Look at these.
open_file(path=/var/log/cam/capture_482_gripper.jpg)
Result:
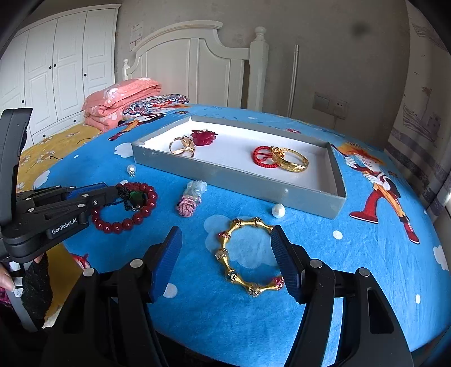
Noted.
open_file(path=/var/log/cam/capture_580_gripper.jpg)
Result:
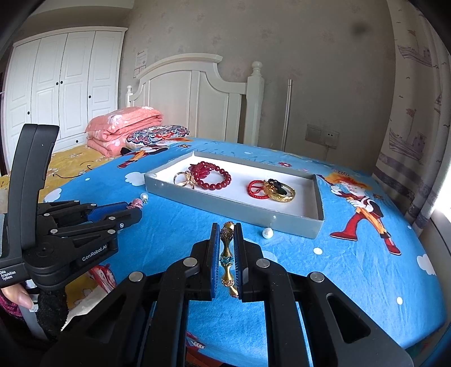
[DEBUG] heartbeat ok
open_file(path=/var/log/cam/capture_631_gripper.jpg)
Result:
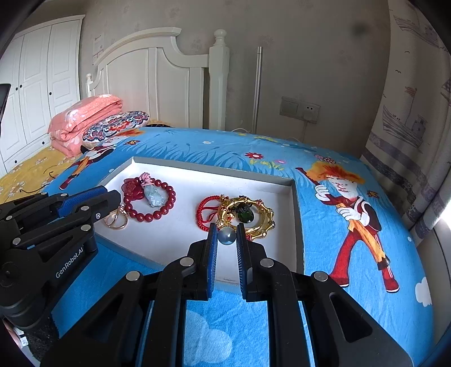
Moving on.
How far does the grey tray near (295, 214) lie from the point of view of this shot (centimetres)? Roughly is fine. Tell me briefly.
Depth: 20 centimetres.
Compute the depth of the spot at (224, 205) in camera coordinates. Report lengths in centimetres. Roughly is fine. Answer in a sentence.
It's roughly 22 centimetres from the lens.
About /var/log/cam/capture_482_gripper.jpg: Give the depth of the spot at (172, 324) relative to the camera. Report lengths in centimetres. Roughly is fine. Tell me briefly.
9 centimetres or so.
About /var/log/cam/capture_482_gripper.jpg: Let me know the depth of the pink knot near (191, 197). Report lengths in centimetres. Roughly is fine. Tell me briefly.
Roughly 17 centimetres from the viewpoint.
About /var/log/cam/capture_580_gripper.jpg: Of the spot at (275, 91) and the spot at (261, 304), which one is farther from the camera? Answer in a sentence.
The spot at (275, 91) lies farther out.
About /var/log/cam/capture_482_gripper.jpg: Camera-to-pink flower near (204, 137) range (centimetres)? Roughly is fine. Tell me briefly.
Somewhere near 28 centimetres.
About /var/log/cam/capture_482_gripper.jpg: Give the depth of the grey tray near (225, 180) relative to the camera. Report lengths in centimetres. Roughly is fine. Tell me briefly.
Approximately 20 centimetres.
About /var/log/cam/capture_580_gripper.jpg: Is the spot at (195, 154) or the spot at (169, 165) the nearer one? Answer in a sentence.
The spot at (169, 165) is nearer the lens.
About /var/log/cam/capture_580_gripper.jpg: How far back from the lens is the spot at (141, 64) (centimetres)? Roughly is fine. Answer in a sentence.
It's 134 centimetres away.
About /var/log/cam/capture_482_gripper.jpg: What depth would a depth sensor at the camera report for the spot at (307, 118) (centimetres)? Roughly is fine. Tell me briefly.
76 centimetres from the camera.
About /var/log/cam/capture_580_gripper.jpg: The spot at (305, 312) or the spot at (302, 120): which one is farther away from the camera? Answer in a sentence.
The spot at (302, 120) sits farther back.
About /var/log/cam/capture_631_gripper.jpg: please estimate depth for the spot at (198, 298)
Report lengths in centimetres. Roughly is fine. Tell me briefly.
Close to 6 centimetres.
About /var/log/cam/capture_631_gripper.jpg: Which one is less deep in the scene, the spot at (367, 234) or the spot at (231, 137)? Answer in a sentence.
The spot at (367, 234) is nearer.
